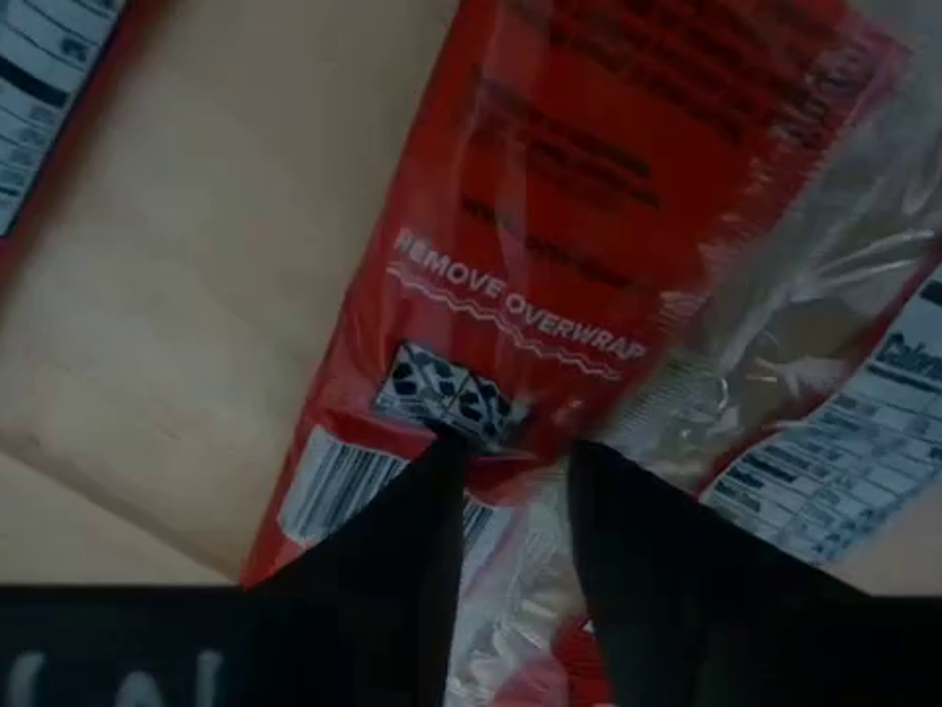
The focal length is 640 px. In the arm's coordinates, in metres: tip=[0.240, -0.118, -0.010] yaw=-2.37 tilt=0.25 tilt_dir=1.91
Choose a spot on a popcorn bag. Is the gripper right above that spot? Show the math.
Popcorn bag: at (623, 217)
Going straight down, the gripper lands at: (526, 470)
Error right in the picture ≈ 0.011 m
Error up in the picture ≈ 0.045 m
Picture right, in the arm's axes = (cos(yaw), sin(yaw)) = (cos(-2.37), sin(-2.37)) = (-0.717, -0.697)
Picture up, in the arm's axes = (-sin(yaw), cos(yaw)) = (0.697, -0.717)
Move = error right × picture right + error up × picture up = 0.011 × (-0.717, -0.697) + 0.045 × (0.697, -0.717) = (0.023, -0.040) m
Target = tip + move = (0.240, -0.118) + (0.023, -0.040) = (0.263, -0.158) m
Distance to move = √(0.023² + (-0.040)²) = 0.046 m
Lined up (within 0.02 m)? 0.046 ≥ 0.02, so no
